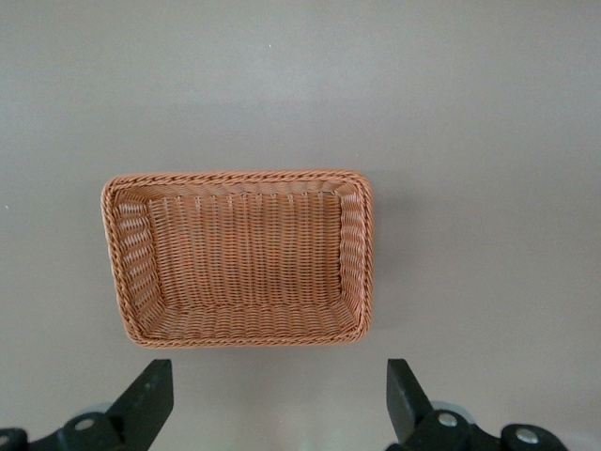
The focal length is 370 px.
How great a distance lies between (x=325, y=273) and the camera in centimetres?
54.1

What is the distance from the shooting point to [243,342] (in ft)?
1.660

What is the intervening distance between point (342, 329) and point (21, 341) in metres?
0.504

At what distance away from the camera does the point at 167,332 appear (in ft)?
1.711

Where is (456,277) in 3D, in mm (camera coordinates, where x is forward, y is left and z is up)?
(554, -234, -73)

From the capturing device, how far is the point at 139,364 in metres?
0.582

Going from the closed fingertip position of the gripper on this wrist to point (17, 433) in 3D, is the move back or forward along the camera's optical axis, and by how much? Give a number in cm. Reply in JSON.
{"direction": "back", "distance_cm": 6.5}

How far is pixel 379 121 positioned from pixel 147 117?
1.028ft

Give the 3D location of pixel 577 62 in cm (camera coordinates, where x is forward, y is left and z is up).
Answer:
(47.8, -36.2, 22.1)

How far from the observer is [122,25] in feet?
1.504

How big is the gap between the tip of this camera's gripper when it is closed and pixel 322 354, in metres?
0.443

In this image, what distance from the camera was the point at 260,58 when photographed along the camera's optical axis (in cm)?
47.1

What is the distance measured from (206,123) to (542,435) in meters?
0.484

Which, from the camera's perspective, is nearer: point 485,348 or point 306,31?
point 306,31

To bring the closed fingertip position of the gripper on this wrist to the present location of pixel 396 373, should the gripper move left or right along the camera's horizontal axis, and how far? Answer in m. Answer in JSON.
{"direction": "right", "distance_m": 0.045}

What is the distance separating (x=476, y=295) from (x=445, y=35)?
1.233ft

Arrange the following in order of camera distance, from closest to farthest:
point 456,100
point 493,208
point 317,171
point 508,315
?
point 317,171, point 456,100, point 493,208, point 508,315

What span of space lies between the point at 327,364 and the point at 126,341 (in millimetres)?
322

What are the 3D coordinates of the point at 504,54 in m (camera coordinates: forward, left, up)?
(0.475, -0.265, 0.230)

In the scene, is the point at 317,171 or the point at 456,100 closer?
the point at 317,171

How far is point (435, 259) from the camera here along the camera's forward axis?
0.545 m

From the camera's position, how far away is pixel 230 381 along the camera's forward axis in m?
0.594

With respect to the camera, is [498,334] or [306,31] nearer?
[306,31]

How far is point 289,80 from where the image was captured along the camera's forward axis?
1.570ft

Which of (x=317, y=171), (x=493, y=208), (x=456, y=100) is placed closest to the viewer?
(x=317, y=171)

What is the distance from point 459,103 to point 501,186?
13.4 cm

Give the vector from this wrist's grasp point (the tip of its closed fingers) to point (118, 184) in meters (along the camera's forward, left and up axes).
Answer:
(0.285, 0.219, 0.118)
